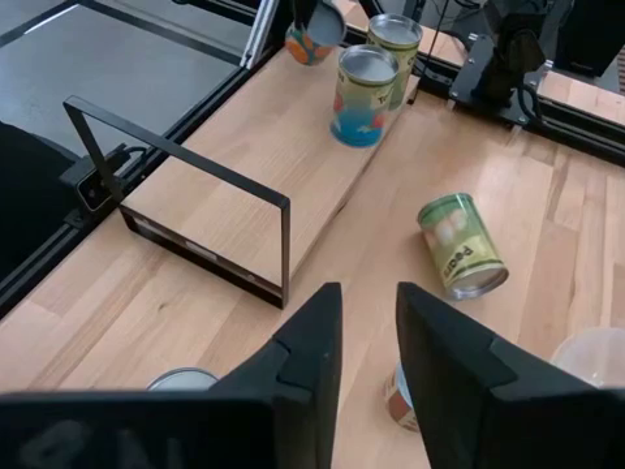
[request] When the gripper slides sideways to push the green-labelled can @ (473, 272), which side of the gripper leads, left or right, from the camera's view?
[reply] right
[request] Of the two ends of the x-interval covering the silver-topped can @ (366, 63) and the green-labelled can @ (473, 272), which, left or right, is set by the green-labelled can @ (473, 272)?
[reply] right
